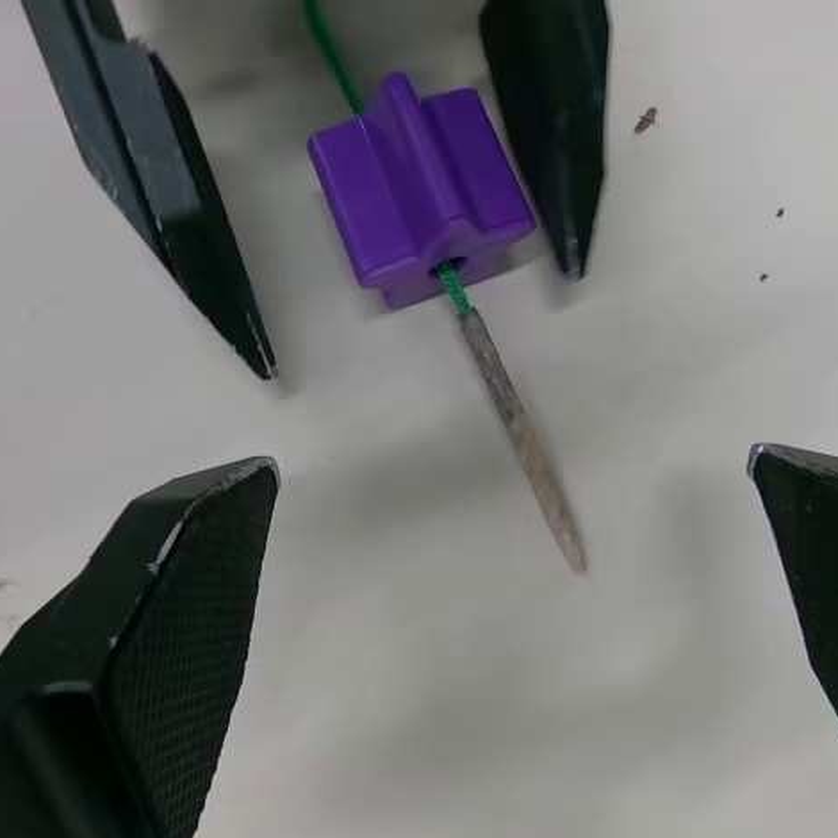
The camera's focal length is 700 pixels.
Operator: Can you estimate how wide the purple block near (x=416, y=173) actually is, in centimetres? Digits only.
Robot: 3.2
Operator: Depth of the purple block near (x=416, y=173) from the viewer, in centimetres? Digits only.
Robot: 11.6
